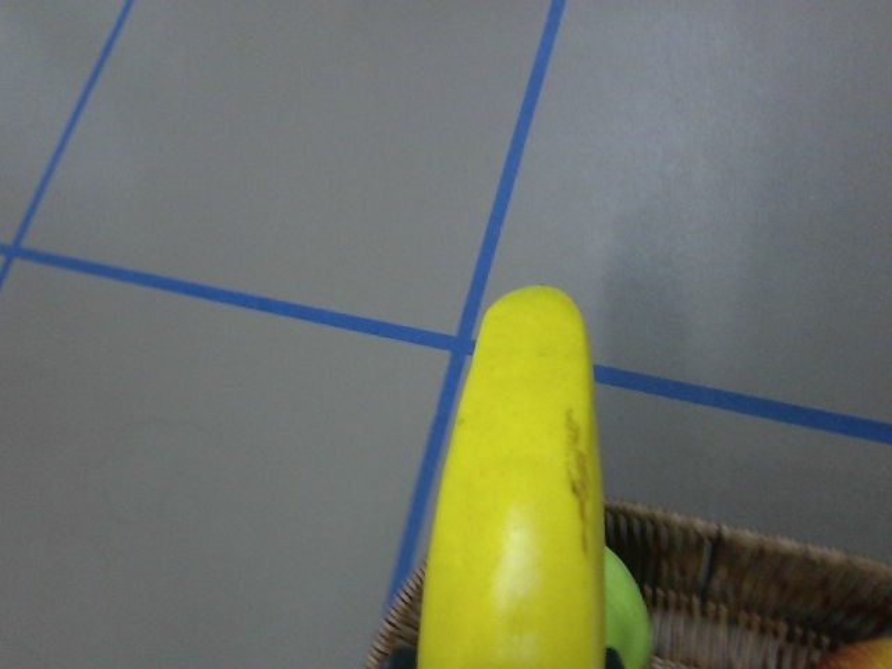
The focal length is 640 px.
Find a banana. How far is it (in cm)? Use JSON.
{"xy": [514, 489], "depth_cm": 14.1}
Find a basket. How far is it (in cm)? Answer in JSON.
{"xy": [739, 593], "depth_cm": 29.2}
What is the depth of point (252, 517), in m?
0.389
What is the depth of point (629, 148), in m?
0.393
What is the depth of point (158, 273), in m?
0.466
